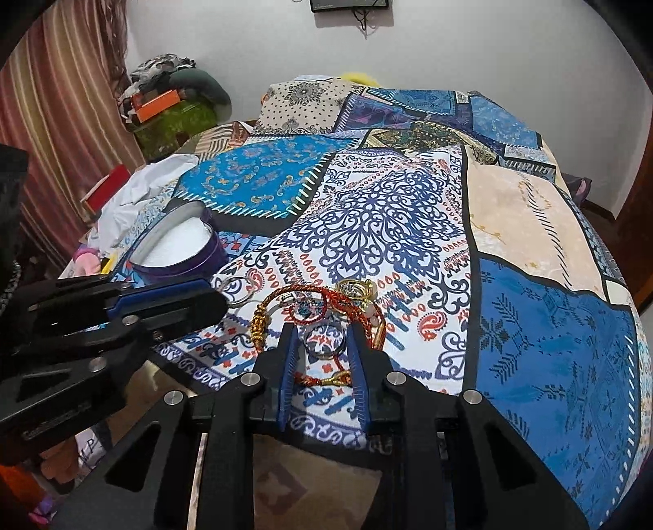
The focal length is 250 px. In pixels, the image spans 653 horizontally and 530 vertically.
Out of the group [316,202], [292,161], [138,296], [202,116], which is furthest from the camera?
[202,116]

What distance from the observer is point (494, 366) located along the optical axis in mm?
93

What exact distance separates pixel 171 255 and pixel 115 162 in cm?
177.9

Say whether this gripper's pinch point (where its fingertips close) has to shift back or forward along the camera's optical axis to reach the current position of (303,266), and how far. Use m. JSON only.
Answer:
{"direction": "forward", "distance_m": 0.026}

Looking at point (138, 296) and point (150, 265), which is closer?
point (138, 296)

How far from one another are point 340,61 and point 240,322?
4.911 feet

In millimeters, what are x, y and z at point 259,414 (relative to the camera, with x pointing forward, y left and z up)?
(65, 17, -43)

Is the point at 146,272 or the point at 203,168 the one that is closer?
the point at 146,272

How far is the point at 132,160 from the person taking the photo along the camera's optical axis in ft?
4.288

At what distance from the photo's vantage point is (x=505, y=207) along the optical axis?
19.4 cm

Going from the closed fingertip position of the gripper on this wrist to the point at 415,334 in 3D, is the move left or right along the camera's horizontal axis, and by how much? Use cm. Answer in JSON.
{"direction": "right", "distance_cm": 4.8}

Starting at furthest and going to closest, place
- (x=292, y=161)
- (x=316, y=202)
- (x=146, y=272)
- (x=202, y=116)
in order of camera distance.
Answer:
(x=202, y=116) → (x=292, y=161) → (x=316, y=202) → (x=146, y=272)

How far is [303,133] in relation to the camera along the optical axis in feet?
1.685

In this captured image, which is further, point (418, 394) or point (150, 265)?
point (150, 265)

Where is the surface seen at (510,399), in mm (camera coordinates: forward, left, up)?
(76, -85, -58)

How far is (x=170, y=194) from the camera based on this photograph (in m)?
0.328

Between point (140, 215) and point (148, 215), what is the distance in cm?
2.2

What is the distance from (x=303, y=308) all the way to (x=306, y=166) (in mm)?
216

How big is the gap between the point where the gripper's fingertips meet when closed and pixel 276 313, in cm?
2.8

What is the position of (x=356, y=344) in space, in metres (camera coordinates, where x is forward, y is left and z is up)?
(0.100, -0.016, -0.031)

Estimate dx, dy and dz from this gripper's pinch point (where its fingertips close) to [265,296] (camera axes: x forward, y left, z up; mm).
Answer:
(20, 32, 20)

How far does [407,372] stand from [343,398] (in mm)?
32

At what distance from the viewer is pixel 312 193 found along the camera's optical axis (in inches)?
10.58

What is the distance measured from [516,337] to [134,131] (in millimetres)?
1974

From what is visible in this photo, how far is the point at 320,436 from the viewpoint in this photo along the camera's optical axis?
0.079 metres

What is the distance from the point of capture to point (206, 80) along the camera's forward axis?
3.729 feet

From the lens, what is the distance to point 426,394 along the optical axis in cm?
6.8
